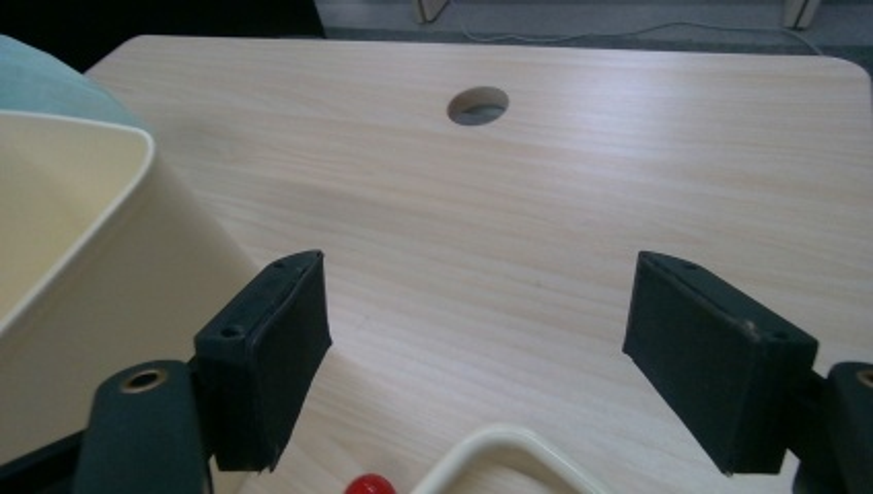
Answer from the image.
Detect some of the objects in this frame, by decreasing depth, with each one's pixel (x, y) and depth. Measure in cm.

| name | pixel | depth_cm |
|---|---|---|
| light blue cloth | [31, 79] | 29.2 |
| white curved handle | [491, 439] | 21.2 |
| cream plastic bin | [110, 264] | 14.0 |

